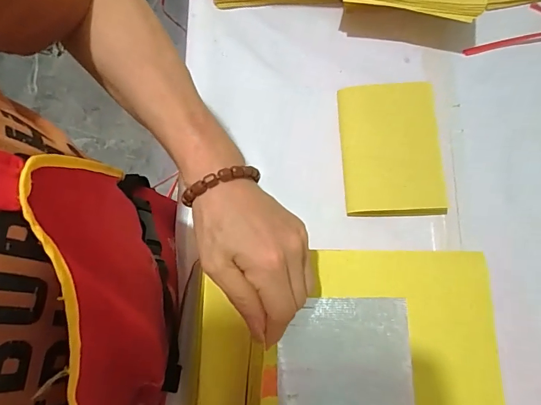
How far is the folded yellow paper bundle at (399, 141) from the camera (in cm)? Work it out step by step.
Edges: (392, 82), (391, 215)
Actual size: about 15.2 cm
Size in the image = sqrt((392 - 391)^2 + (215 - 82)^2) = 133 px
Focal length: about 400 px
Distance = focal length * actual size / size in the image = 400 * 15.2 / 133 = 45.7 cm
